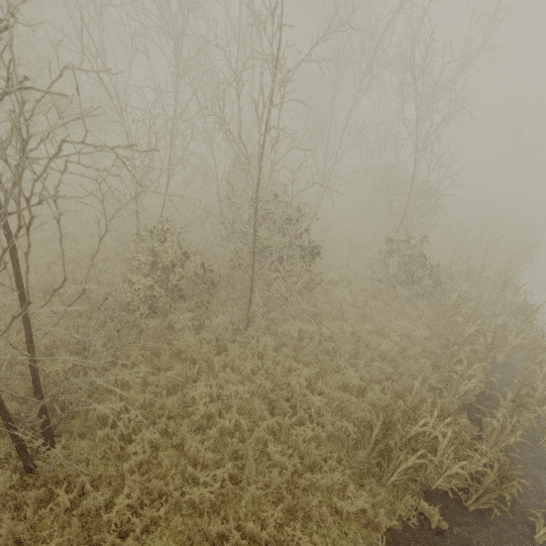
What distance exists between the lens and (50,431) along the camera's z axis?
6.22m

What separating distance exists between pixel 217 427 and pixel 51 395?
3.42 meters

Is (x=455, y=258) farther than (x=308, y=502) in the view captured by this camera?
Yes

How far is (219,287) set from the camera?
11.7 m

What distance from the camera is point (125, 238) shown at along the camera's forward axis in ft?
39.5

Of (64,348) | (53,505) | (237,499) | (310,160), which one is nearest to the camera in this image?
(53,505)

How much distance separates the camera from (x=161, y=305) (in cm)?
961

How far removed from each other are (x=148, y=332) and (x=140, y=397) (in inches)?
85.2

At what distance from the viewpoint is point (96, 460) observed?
6.20 meters

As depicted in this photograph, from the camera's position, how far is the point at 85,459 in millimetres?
6274

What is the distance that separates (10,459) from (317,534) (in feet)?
18.8

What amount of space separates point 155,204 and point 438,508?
1676cm

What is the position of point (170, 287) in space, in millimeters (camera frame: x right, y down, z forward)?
(-2950, 442, 9232)

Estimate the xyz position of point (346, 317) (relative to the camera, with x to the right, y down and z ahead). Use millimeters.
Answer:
(2702, 1655, 11614)

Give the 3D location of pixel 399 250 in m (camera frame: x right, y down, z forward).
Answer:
(5.68, -1.00, 14.08)

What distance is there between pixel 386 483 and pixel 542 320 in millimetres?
12914

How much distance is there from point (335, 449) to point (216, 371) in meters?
3.51

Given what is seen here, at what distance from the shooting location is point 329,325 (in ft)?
34.7

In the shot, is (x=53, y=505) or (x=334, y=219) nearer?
(x=53, y=505)

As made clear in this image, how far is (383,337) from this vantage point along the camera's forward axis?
36.8 feet

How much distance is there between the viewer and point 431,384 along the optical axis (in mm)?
9037

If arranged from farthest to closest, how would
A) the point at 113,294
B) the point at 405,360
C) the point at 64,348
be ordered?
the point at 113,294
the point at 405,360
the point at 64,348

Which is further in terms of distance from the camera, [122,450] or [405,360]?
[405,360]
